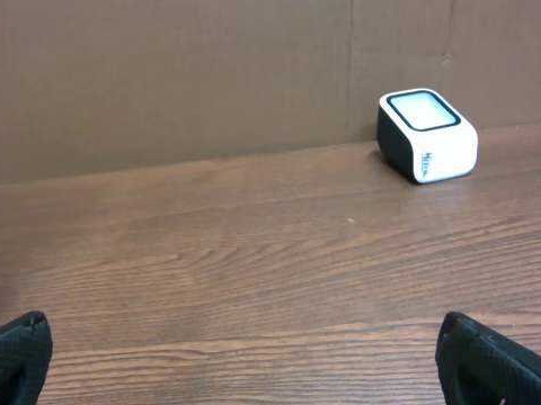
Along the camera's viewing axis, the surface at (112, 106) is 598 mm out.
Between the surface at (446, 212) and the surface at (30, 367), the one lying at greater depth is the surface at (446, 212).
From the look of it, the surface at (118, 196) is 534 mm from the camera.
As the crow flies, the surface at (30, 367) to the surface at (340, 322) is 259 mm.
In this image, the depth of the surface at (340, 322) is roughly 307 mm.
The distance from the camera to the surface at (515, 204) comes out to 438 mm.
